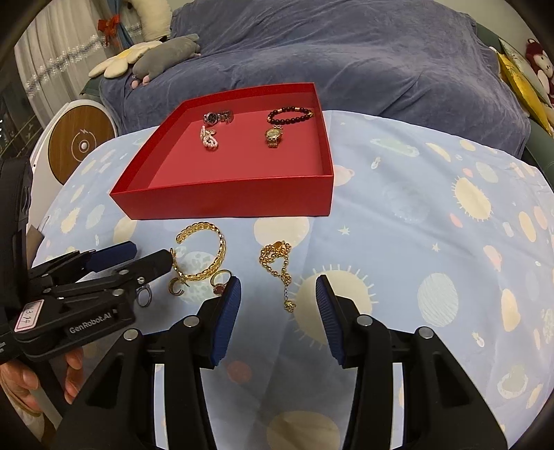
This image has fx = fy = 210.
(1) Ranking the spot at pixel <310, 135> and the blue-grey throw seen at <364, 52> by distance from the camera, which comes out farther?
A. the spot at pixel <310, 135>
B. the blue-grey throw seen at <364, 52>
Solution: B
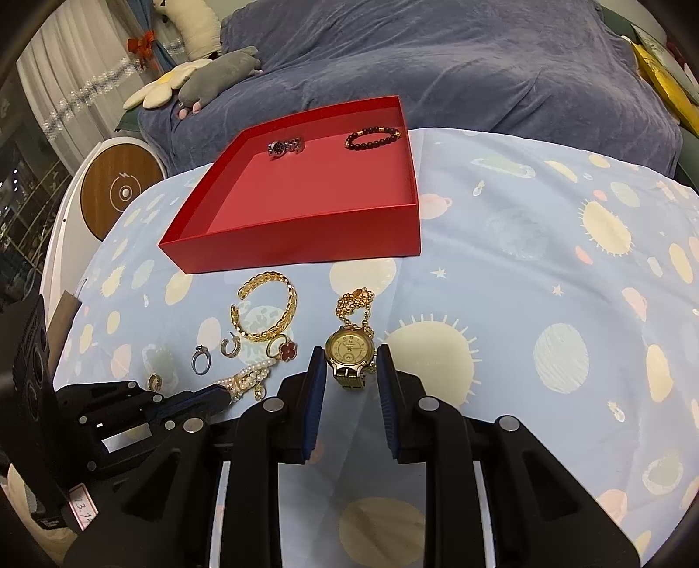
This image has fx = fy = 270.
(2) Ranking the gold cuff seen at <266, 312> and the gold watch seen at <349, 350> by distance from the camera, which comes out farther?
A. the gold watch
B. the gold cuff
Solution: B
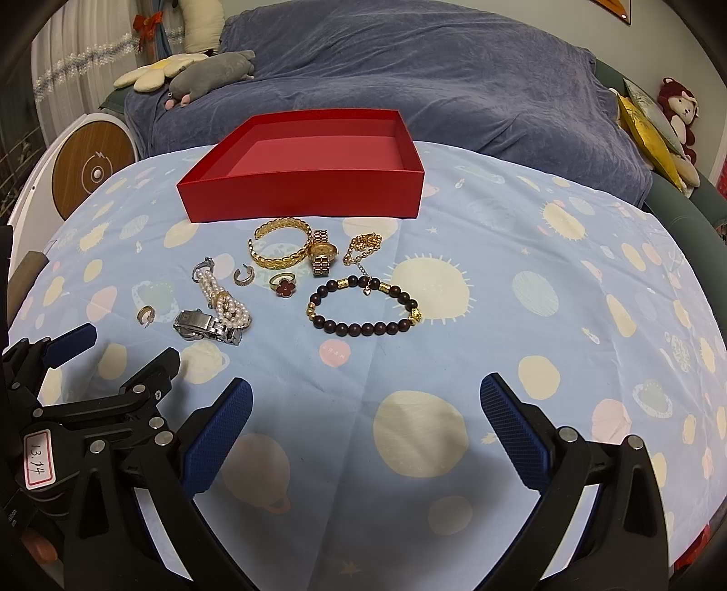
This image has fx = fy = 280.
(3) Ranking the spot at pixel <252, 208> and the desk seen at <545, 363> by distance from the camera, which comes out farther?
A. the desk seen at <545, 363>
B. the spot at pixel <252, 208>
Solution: B
